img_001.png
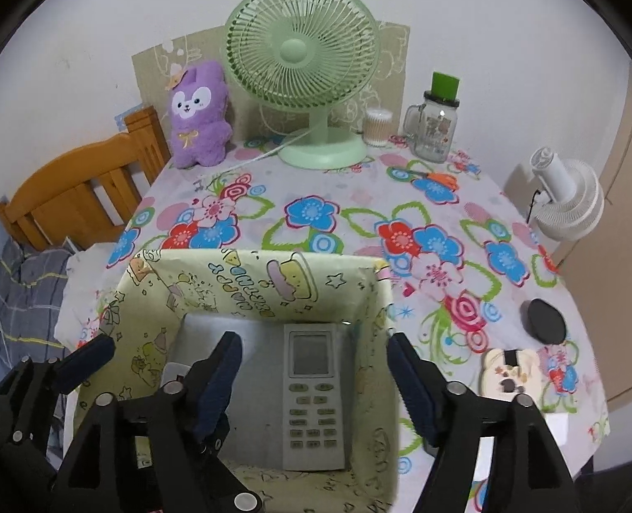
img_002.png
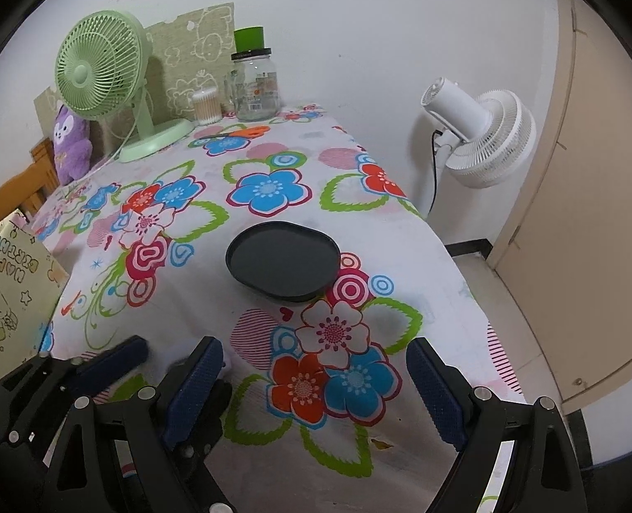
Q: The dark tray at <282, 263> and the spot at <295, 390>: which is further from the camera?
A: dark tray at <282, 263>
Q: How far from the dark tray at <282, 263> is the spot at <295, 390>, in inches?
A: 2.9
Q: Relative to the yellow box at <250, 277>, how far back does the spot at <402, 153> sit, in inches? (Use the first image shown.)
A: 11.7
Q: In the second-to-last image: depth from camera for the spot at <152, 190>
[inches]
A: 16.6
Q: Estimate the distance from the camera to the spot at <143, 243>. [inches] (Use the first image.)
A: 12.6
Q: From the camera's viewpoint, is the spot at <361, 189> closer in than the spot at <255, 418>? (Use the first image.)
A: No.
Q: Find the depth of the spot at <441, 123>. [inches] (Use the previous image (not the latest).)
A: 15.6
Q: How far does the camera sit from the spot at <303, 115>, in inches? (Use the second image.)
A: 16.7
